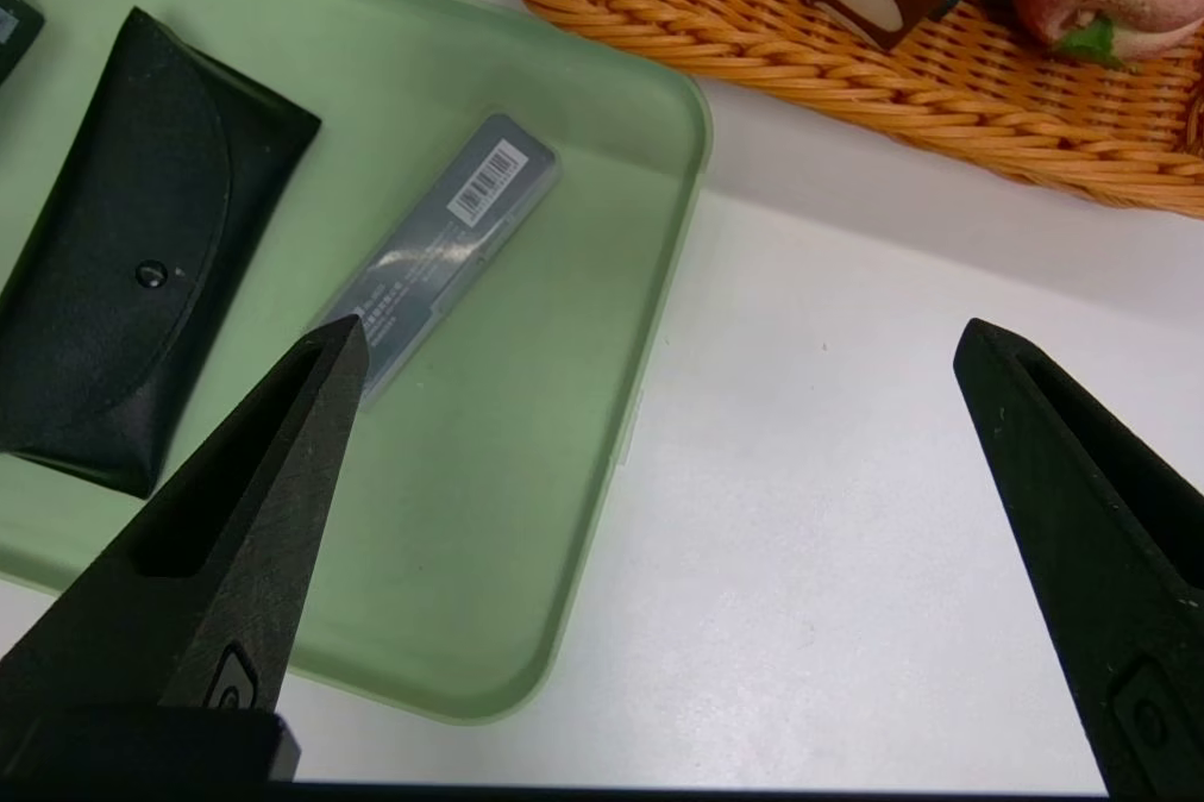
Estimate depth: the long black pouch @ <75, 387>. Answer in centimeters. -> 28cm
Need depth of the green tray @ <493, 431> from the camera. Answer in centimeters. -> 31cm
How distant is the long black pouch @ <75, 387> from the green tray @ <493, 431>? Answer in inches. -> 6in
